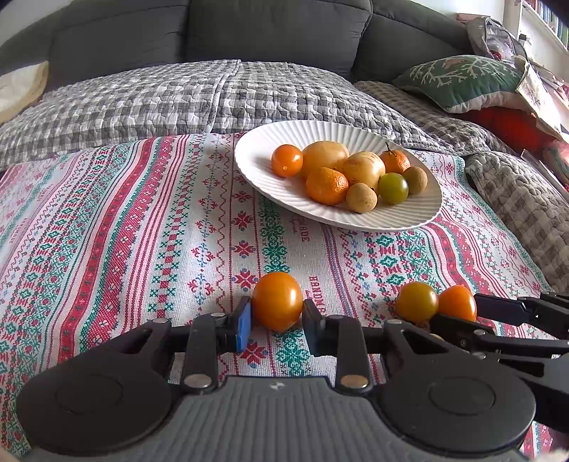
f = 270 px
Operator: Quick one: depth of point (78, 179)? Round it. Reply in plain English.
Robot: It's about 10 inches away.
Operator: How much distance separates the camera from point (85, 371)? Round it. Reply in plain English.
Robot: Depth: 2 inches.
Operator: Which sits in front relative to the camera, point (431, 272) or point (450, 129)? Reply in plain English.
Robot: The closer one is point (431, 272).
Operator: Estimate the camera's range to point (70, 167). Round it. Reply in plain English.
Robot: 11 inches or so.
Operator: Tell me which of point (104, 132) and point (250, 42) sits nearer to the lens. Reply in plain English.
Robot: Point (104, 132) is nearer the lens.
